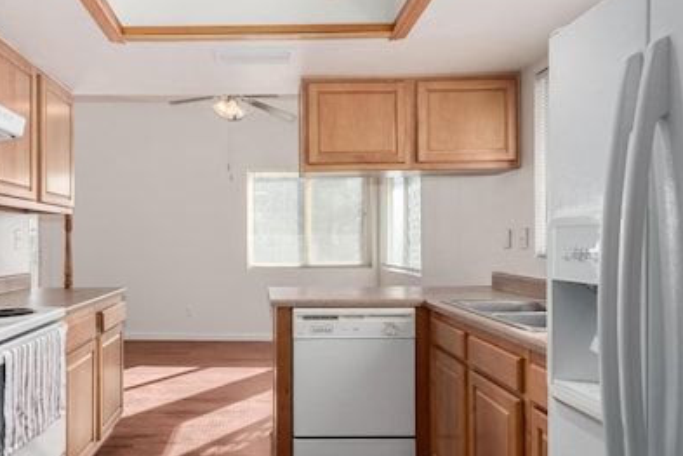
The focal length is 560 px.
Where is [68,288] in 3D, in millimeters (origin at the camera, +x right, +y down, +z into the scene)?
(-1726, 379, 3365)

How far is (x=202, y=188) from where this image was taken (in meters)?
6.51

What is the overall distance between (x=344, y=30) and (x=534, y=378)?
178 cm

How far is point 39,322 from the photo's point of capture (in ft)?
6.60

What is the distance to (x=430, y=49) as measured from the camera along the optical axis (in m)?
2.98

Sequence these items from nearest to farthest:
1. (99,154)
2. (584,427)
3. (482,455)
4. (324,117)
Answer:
(584,427) → (482,455) → (324,117) → (99,154)

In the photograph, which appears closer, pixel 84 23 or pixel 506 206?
pixel 84 23

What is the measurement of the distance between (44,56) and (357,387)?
236 centimetres

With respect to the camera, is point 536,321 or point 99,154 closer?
point 536,321

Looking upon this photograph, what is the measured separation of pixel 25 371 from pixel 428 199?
11.5ft

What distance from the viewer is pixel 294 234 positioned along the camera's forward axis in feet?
22.4

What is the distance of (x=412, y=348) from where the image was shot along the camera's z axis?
295cm

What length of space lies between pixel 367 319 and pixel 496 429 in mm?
937

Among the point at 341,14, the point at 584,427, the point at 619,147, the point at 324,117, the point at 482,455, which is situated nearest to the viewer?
the point at 619,147

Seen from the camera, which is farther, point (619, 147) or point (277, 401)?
point (277, 401)

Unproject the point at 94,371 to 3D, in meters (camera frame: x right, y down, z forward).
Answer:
(-1.29, 0.75, 2.78)

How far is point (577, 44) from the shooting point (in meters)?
1.22

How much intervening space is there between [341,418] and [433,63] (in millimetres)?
1986

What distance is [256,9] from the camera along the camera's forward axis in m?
2.82

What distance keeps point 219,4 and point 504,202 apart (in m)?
2.01

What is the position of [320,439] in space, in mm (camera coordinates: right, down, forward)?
(-115, 1092, 2892)

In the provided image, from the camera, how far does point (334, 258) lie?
690cm

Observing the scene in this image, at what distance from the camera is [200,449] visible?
125 inches
